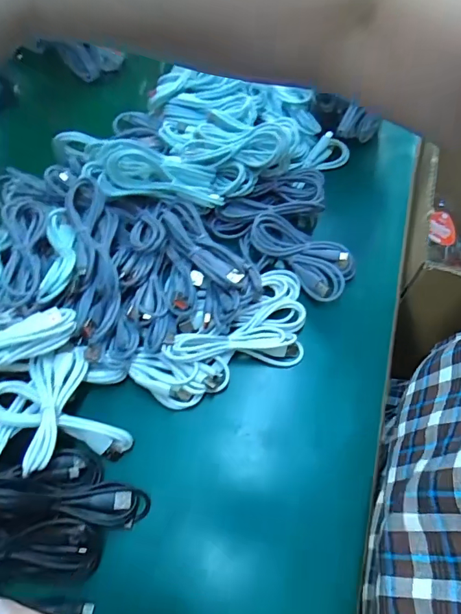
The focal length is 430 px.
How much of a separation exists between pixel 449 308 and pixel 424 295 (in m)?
0.030

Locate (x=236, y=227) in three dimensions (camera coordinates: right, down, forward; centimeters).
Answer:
(0.7, -8.3, 45.2)

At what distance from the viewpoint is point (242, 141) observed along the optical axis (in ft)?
1.490

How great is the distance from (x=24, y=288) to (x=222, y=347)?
0.177 metres

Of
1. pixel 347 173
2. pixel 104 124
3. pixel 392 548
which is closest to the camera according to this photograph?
pixel 392 548

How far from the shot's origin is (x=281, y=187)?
0.462m

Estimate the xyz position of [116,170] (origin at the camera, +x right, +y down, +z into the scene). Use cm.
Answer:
(-11.0, -13.2, 42.7)

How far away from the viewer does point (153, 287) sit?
0.407 meters

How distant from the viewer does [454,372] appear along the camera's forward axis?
0.828 ft

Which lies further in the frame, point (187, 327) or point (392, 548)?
point (187, 327)

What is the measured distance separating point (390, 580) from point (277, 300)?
0.816 ft

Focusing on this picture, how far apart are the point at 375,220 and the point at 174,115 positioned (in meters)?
0.288

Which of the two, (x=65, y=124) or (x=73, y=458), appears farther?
(x=65, y=124)

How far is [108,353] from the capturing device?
0.373 metres

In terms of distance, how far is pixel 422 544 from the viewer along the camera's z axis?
0.693 feet

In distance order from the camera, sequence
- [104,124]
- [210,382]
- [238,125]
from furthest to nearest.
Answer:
1. [104,124]
2. [238,125]
3. [210,382]

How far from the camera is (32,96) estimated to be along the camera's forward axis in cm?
65.5

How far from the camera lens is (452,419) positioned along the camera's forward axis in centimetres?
23.1

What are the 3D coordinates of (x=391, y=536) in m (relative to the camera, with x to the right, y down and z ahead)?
(0.089, 0.126, 0.225)

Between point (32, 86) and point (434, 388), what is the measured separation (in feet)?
2.127

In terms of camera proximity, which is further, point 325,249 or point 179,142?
point 179,142

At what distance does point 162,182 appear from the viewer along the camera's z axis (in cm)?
44.0
